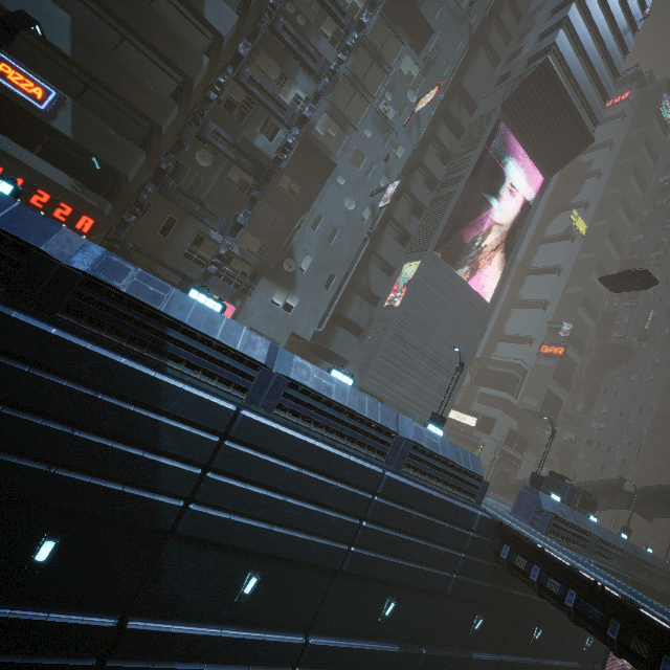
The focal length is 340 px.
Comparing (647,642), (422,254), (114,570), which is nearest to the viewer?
(114,570)

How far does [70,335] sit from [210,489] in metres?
5.29

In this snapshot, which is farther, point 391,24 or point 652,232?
point 652,232

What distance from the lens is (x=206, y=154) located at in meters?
20.0

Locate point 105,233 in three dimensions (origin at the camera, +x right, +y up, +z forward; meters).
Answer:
(-12.40, 5.45, 18.08)

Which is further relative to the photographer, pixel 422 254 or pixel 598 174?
pixel 598 174

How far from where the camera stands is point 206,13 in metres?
16.9

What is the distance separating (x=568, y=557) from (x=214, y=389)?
606 inches

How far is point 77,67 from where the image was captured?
14.9 m

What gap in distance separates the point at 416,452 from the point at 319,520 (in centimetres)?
468

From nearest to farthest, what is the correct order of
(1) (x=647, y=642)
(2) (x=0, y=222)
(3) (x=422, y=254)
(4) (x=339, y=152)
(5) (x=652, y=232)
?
(2) (x=0, y=222)
(1) (x=647, y=642)
(4) (x=339, y=152)
(3) (x=422, y=254)
(5) (x=652, y=232)

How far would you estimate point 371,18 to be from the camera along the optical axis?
2216 cm

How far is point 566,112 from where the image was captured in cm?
2950

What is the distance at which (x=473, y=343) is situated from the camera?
30.0 metres

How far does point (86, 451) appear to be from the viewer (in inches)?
312

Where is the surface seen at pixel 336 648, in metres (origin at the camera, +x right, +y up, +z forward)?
(0.06, -11.02, 11.77)

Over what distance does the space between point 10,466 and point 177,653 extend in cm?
681

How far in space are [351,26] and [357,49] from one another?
236 centimetres

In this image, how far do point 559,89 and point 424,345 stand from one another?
24.7 metres

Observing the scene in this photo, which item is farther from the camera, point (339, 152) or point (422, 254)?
point (422, 254)

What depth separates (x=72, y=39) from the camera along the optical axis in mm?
14562

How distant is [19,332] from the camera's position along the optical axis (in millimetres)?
7199

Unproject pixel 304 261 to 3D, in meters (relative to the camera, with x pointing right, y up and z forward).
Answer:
(-2.18, 5.20, 23.59)
